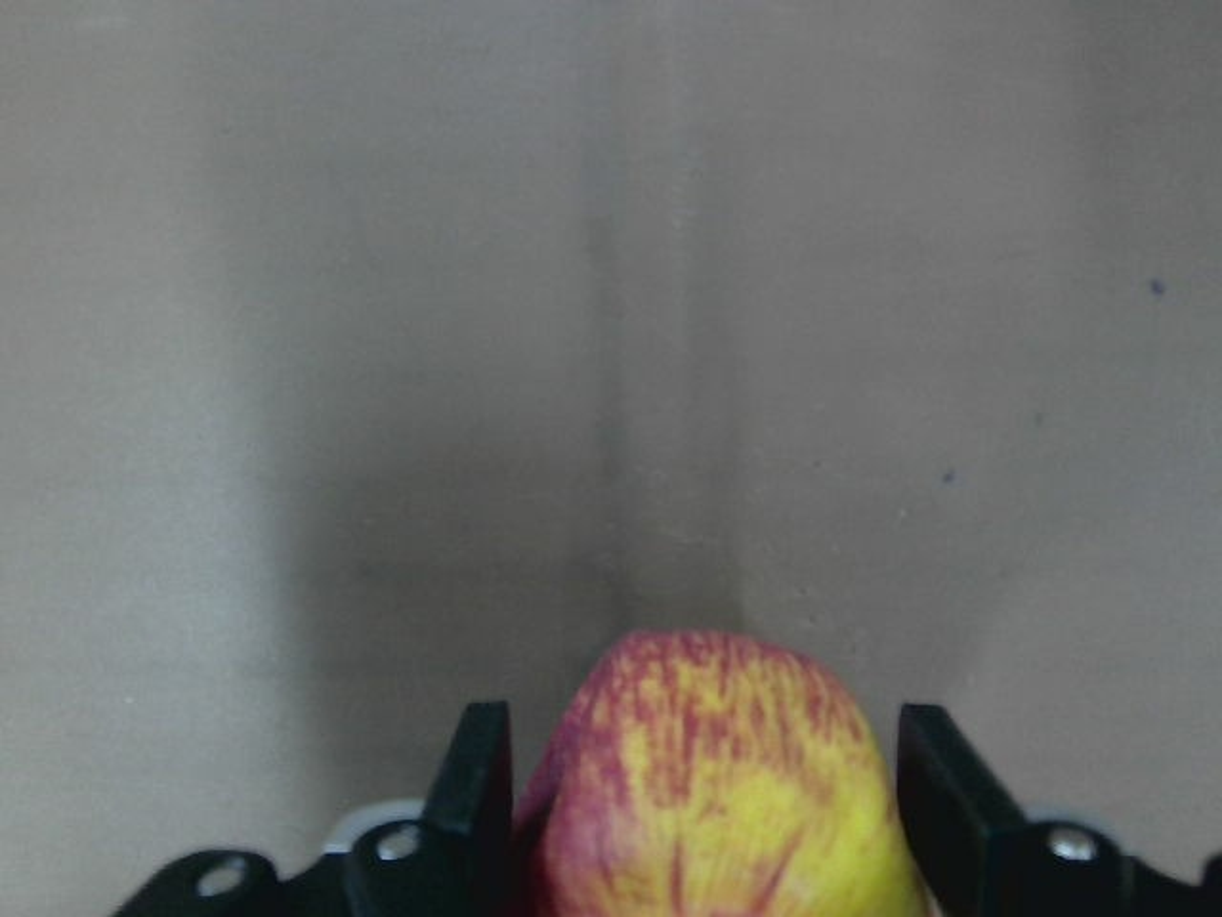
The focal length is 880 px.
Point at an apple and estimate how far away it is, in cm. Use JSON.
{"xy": [711, 782], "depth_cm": 11.5}
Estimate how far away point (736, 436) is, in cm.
16.3
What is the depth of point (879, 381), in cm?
16.0
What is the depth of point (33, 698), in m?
0.183
